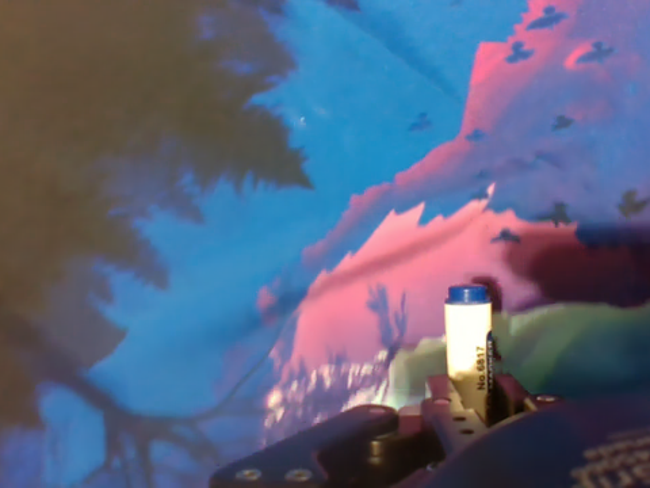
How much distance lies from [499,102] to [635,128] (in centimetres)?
6.6

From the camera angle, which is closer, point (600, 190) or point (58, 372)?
point (600, 190)

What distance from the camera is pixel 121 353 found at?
1.078 ft

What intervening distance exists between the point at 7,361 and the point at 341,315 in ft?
0.59

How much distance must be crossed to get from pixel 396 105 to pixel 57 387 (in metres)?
0.23

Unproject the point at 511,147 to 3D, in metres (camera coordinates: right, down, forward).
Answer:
(0.090, -0.047, 0.292)

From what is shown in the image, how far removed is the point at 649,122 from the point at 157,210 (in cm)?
24.5

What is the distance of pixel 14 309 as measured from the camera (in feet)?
1.09

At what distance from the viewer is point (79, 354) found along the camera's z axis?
13.05 inches

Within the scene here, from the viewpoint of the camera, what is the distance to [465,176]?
0.30m

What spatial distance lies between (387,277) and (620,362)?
0.12 m

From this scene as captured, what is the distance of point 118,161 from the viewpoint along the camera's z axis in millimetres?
317

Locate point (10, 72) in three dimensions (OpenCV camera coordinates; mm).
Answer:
(-155, -85, 317)

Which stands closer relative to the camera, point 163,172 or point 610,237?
point 610,237

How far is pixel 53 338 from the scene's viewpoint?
13.08 inches

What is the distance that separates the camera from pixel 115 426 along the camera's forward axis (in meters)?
0.33

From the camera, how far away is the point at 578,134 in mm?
288

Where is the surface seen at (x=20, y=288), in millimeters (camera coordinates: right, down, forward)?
(-157, 23, 331)

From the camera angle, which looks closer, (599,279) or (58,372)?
(599,279)

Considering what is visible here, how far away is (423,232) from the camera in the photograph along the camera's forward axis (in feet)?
0.99

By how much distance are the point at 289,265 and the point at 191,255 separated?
0.165 ft
